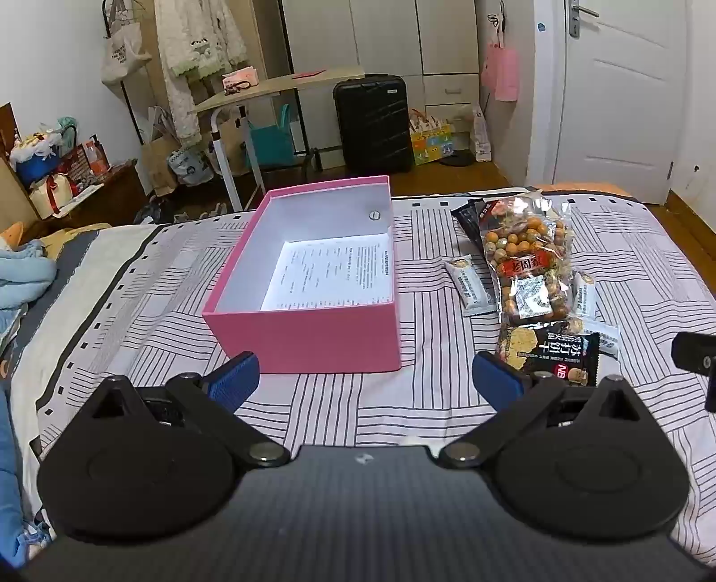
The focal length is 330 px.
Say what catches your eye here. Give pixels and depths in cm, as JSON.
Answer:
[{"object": "black suitcase", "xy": [374, 122], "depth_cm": 152.0}, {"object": "small desk", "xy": [269, 87], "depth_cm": 91.9}, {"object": "open pink box", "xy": [308, 340], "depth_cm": 32.7}, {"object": "black cracker packet", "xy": [560, 353], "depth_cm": 30.7}]

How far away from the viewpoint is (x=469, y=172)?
167.1cm

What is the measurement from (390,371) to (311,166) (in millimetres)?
1699

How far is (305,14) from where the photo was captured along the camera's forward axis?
1270mm

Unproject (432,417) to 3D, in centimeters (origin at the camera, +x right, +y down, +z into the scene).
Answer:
(7.2, 14.2, 31.1)

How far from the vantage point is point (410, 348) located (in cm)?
38.2

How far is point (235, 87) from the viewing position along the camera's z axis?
3.239 ft

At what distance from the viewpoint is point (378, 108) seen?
4.824 ft

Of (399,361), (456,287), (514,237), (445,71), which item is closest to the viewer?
(399,361)

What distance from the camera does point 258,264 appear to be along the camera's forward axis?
473 millimetres

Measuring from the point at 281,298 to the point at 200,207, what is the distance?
1418mm

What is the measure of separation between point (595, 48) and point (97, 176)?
2077mm

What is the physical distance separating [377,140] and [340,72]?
2.168 feet

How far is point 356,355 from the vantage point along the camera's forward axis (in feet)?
1.115

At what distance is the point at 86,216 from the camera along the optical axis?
856mm

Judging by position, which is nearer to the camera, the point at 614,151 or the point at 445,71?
the point at 614,151

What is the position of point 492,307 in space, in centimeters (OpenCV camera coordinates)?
(16.4, 3.9, 39.8)

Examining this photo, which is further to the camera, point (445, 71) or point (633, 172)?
point (445, 71)
